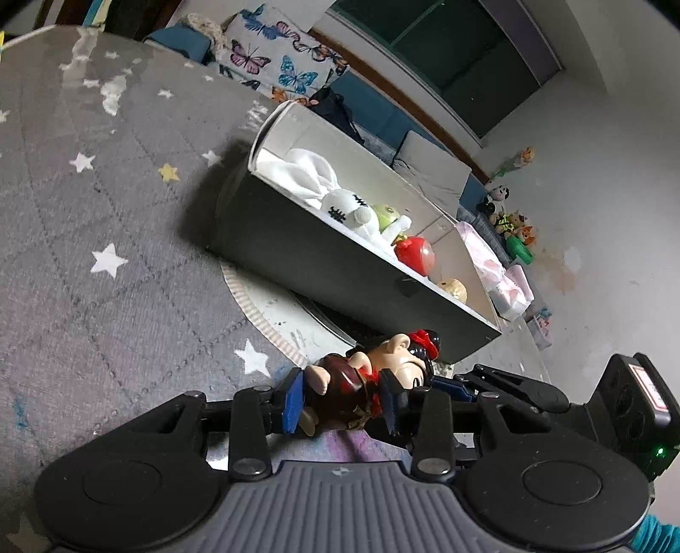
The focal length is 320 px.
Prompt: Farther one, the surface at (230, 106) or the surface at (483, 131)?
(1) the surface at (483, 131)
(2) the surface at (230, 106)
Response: 1

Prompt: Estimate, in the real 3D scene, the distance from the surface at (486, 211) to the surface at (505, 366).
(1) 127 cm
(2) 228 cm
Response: 2

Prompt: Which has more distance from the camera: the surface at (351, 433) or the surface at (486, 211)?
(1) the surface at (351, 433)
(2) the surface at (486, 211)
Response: 2

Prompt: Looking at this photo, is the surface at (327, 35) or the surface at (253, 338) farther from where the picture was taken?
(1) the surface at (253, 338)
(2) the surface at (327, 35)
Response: 2

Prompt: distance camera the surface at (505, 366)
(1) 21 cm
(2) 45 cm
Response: 2

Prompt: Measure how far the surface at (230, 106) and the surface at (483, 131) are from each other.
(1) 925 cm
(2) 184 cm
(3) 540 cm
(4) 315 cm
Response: 4

